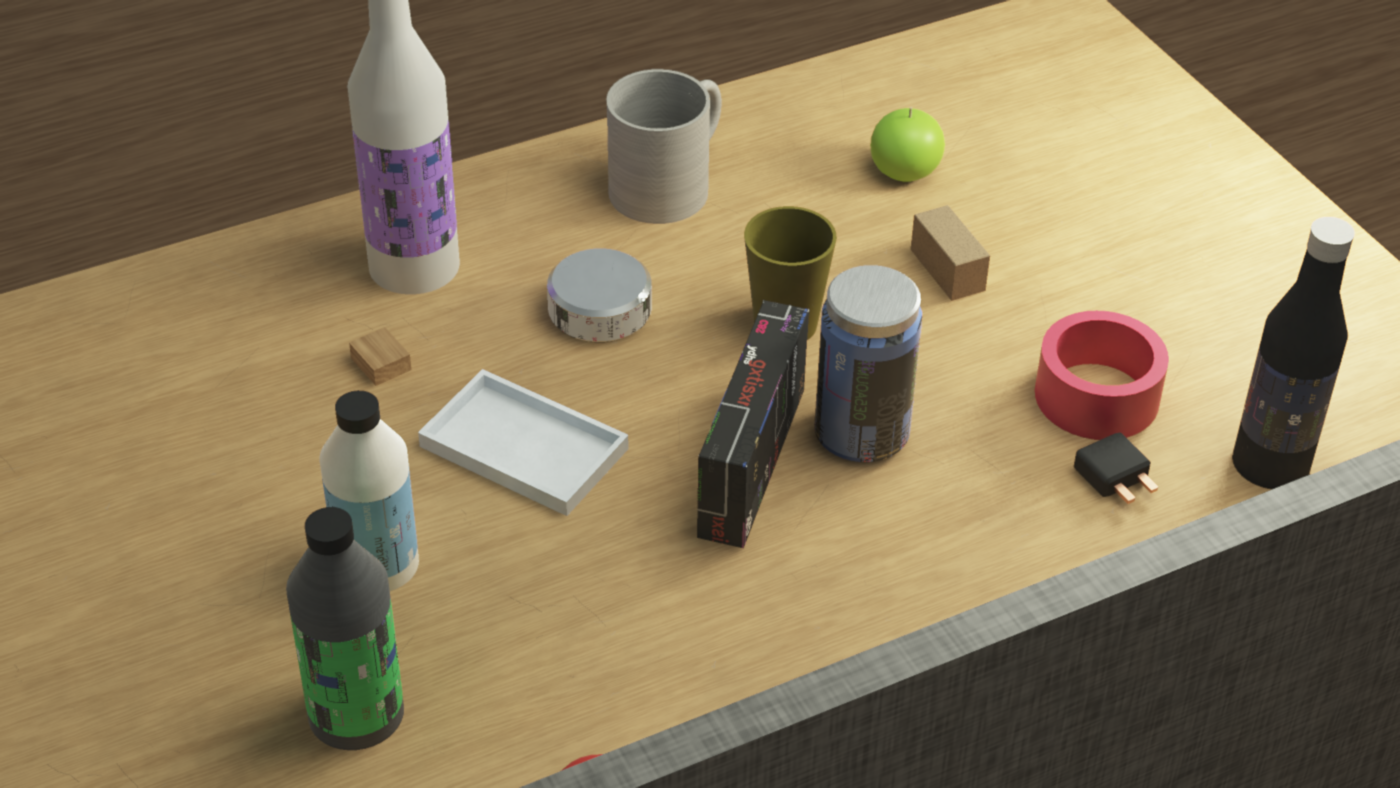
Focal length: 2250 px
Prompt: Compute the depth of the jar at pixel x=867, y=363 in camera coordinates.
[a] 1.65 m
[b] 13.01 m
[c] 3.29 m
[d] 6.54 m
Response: a

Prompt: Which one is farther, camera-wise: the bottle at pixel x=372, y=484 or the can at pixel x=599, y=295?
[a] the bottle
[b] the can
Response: b

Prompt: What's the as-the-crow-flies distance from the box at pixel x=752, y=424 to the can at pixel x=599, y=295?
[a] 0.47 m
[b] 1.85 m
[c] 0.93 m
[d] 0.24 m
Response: d

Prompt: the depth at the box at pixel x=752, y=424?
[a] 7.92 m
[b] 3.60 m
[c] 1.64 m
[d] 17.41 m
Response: c

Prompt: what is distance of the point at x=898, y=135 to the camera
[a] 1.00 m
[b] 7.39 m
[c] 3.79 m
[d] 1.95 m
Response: d

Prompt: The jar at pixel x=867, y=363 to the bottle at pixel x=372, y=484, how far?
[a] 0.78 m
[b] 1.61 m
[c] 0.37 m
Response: c

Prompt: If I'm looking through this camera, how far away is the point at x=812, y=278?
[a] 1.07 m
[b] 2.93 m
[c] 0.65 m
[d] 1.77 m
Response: d

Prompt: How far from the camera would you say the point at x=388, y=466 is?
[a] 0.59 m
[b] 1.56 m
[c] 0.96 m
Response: b

